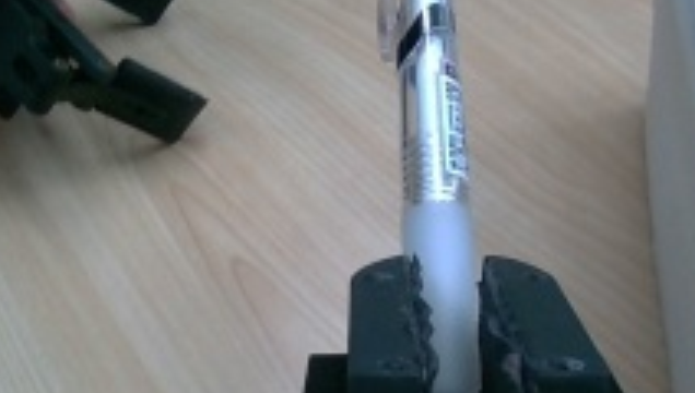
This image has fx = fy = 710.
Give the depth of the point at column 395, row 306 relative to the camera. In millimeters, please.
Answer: 88
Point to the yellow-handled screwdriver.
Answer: Not in frame.
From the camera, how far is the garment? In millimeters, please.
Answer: Can't see any garment.
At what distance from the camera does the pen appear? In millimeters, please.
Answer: 110
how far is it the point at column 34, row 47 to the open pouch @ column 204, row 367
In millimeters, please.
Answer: No open pouch in view.
